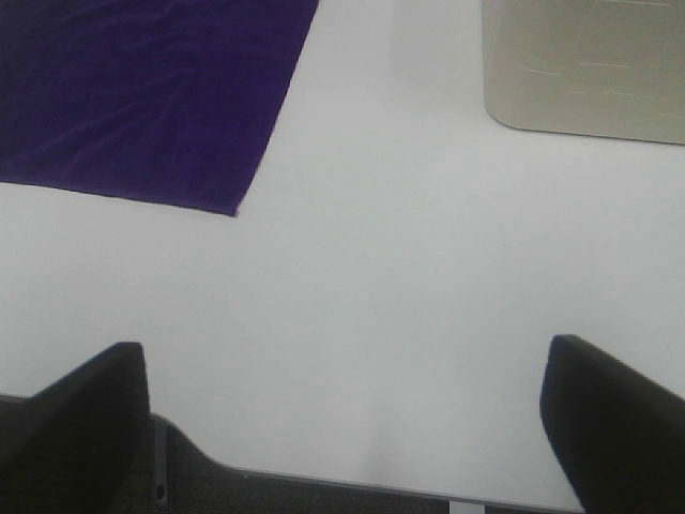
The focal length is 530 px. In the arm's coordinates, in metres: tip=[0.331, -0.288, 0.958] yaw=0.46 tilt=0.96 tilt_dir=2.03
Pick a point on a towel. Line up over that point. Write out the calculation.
Towel: at (149, 97)
Spot straight below the gripper: below the picture
Offset right in the picture: about -0.164 m
Offset up in the picture: about 0.333 m
Picture right, in the arm's axes = (cos(yaw), sin(yaw)) = (cos(0.46), sin(0.46)) = (0.896, 0.444)
Picture up, in the arm's axes = (-sin(yaw), cos(yaw)) = (-0.444, 0.896)
Move = offset right * picture right + offset up * picture up = -0.164 * (0.896, 0.444) + 0.333 * (-0.444, 0.896) = (-0.295, 0.226) m
Goal = tip + move = (0.331, -0.288) + (-0.295, 0.226) = (0.036, -0.062) m
Distance to move = sqrt((-0.295)^2 + 0.226^2) = 0.372 m
Lined up already (within 0.02 m)? 0.372 >= 0.02, so no
